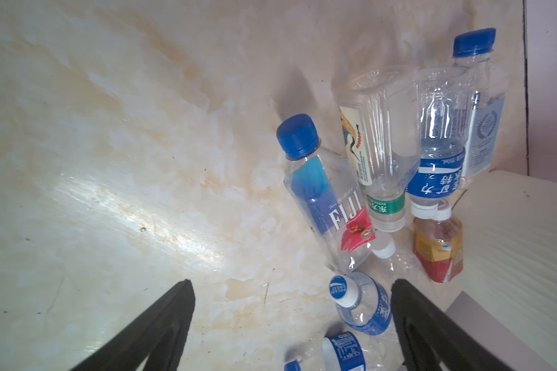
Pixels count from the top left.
Operator: How far to go forward till I'm level with the blue-capped bottle at pixel 321,184? Use a full sentence.
Robot: Counting only the direction the gripper points, the blue-capped bottle at pixel 321,184 is ahead of the jaw tips by 90 mm.
Operator: What lateral offset separates the blue-capped bottle at pixel 321,184 from the gripper's fingertips? Use a full sentence.
Robot: Measured sideways from the fingers, the position of the blue-capped bottle at pixel 321,184 is 28 mm right.
